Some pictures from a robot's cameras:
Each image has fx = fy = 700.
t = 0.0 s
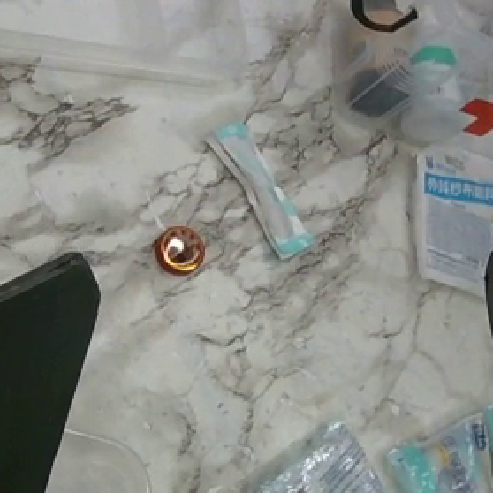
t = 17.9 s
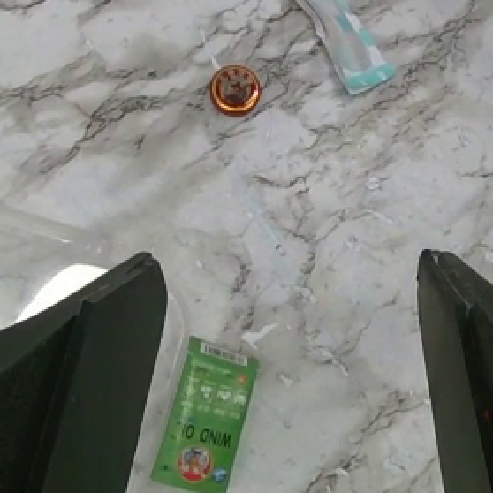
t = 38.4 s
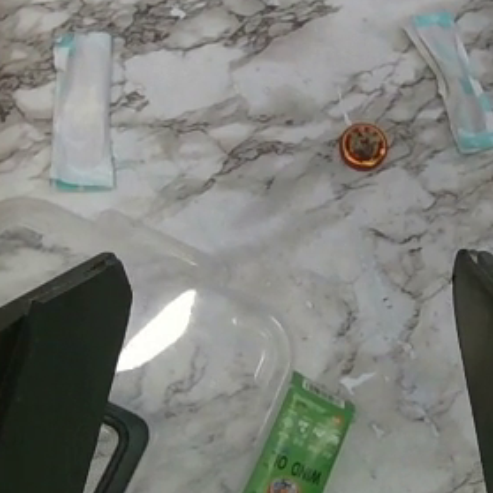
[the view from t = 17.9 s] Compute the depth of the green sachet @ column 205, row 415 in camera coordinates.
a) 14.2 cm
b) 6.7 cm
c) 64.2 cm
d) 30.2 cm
d)
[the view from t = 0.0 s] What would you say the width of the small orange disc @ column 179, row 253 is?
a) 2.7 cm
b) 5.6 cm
a)
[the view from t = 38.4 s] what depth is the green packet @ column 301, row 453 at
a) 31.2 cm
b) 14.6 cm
a)
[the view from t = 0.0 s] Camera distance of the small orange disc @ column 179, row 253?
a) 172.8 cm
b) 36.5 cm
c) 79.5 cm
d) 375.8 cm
b)
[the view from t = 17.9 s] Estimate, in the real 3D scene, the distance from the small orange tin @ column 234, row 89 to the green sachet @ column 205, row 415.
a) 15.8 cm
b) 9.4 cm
a)
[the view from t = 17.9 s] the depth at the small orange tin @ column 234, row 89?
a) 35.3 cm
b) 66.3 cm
a)
